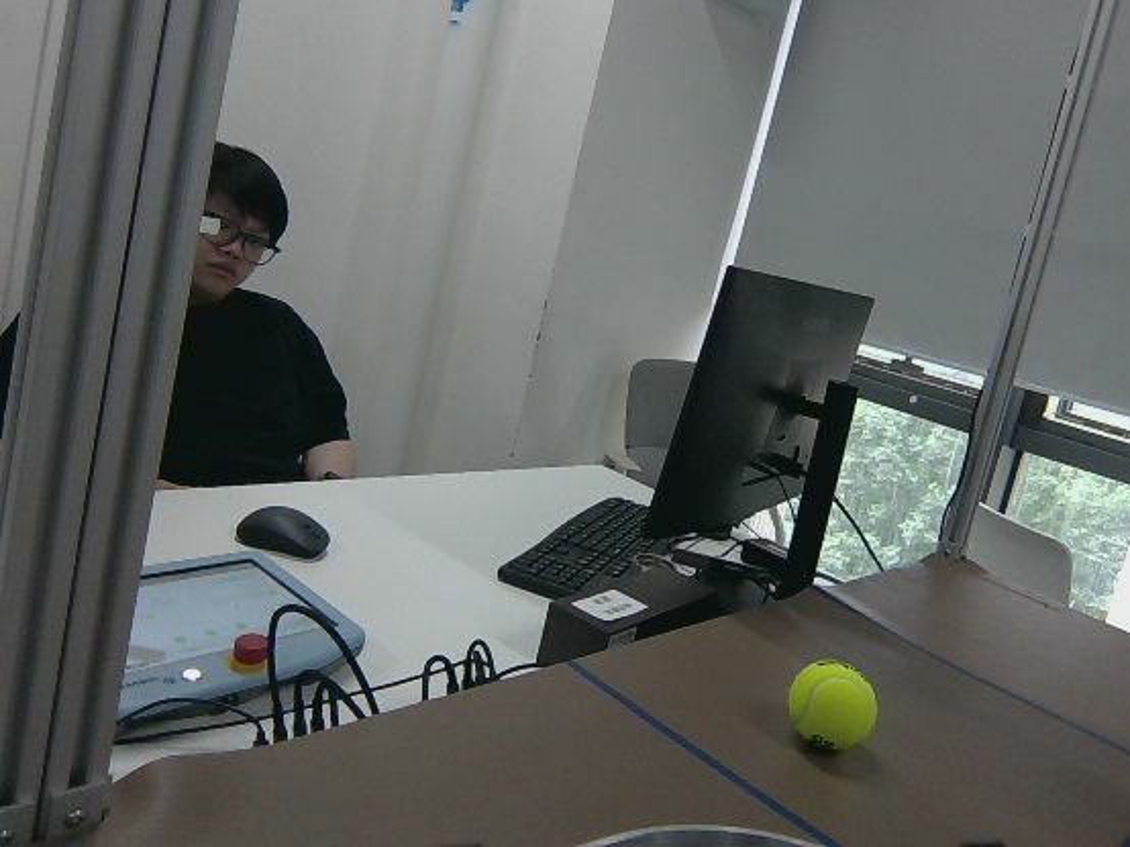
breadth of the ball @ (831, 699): 6.7 centimeters
